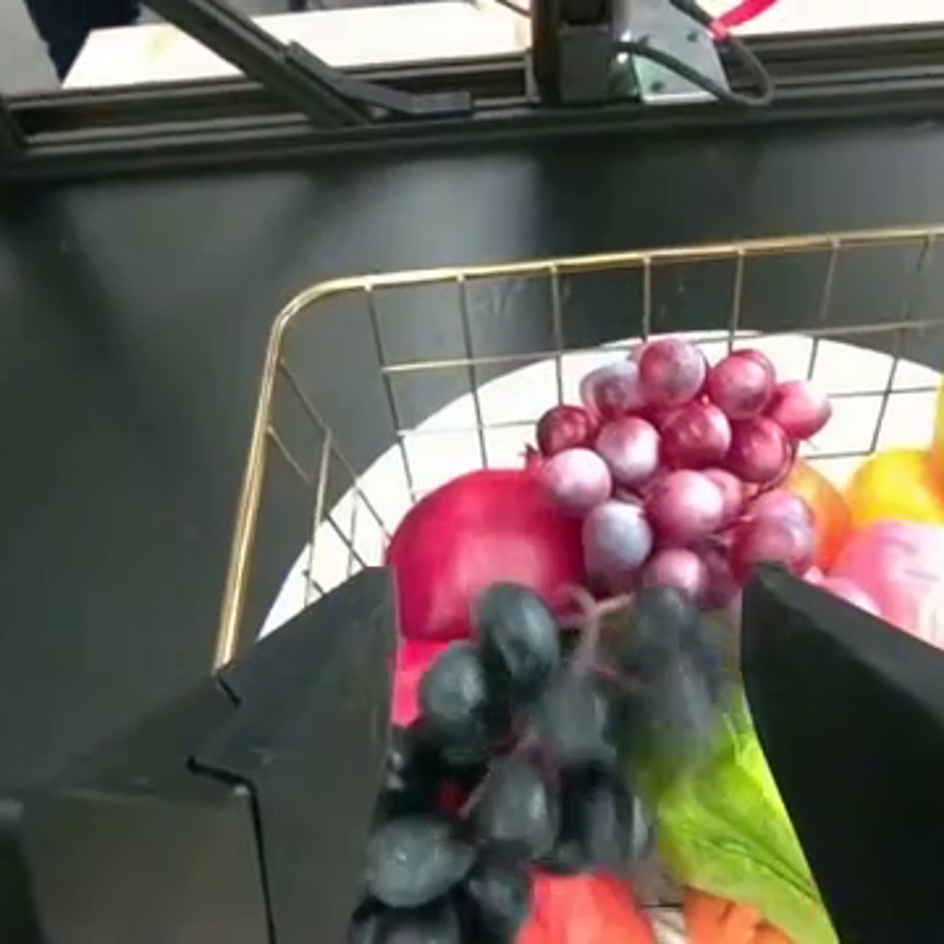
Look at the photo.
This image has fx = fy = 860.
The sideways correction needed to align the end effector with the red fruit at pixel 486,533 is 0.7 inches left.
The gripper's remaining advance to be level with the red fruit at pixel 486,533 is 5.6 inches.
